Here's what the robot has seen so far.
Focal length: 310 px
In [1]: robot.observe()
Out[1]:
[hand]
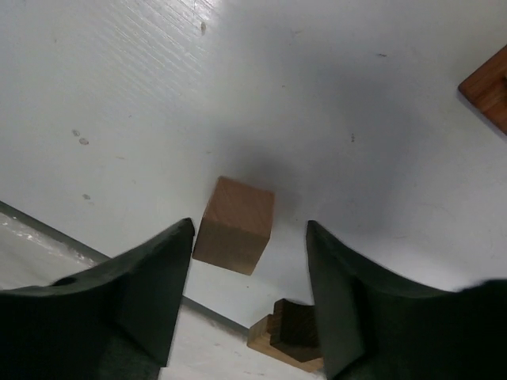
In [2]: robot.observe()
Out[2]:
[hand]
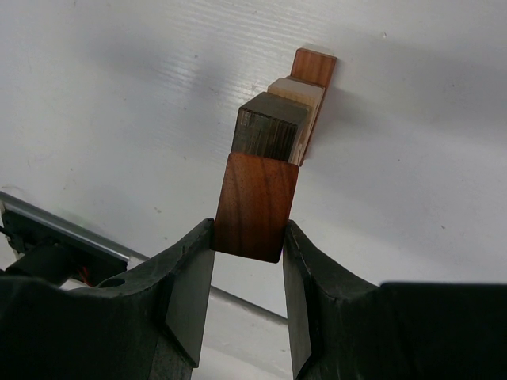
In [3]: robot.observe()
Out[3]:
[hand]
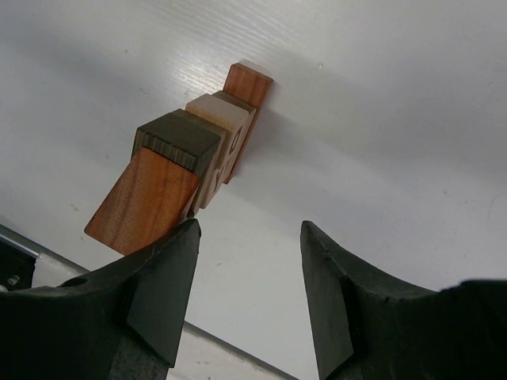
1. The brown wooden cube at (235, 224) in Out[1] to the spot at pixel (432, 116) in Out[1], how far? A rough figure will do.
89 millimeters
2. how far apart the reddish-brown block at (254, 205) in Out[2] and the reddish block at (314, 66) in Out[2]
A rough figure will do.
142 millimeters
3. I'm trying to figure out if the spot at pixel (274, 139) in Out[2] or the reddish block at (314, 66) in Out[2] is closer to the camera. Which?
The spot at pixel (274, 139) in Out[2]
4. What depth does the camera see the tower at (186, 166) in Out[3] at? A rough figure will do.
134 millimeters
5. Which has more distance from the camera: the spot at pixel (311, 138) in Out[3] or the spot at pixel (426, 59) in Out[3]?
The spot at pixel (311, 138) in Out[3]
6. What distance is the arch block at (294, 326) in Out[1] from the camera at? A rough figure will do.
198 millimeters
